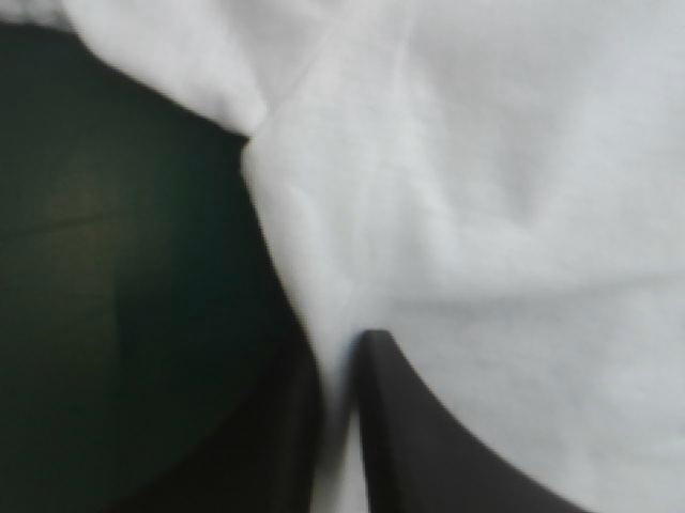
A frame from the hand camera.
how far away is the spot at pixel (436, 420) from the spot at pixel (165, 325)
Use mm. approximately 60 mm
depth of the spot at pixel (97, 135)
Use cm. approximately 10.2 cm
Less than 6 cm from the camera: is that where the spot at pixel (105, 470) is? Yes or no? no
